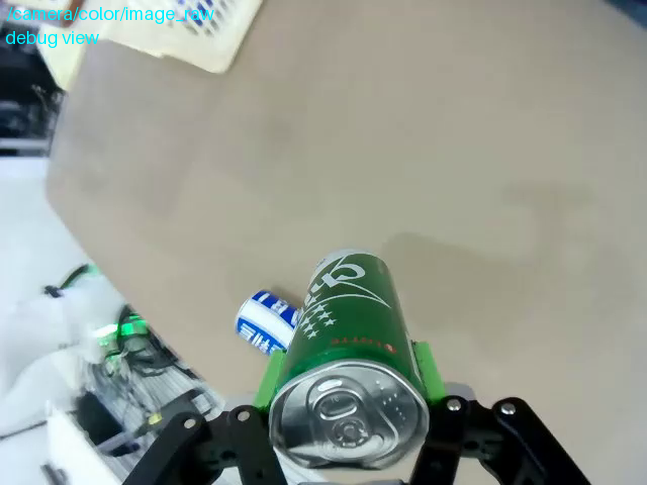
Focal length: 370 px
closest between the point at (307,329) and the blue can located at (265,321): The point at (307,329)
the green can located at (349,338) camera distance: 10.1 cm
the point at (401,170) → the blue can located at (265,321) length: 17.4 cm
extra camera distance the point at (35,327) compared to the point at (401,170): 20.9 cm
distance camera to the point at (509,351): 28.0 cm
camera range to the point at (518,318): 27.3 cm
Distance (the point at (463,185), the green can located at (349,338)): 22.3 cm
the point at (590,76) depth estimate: 20.2 cm
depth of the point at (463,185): 27.9 cm
